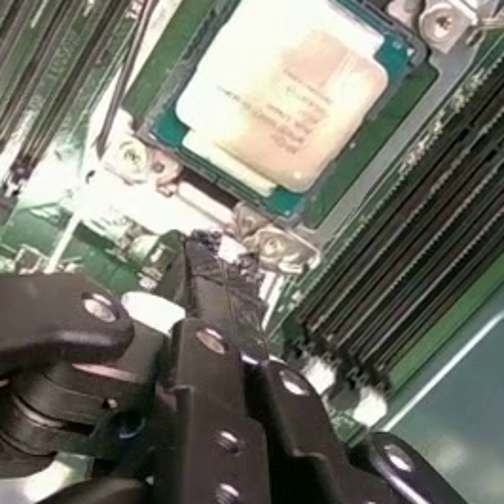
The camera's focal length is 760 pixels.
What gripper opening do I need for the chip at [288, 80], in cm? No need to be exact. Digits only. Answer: 4
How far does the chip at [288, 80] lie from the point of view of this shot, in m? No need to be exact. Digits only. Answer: 0.19
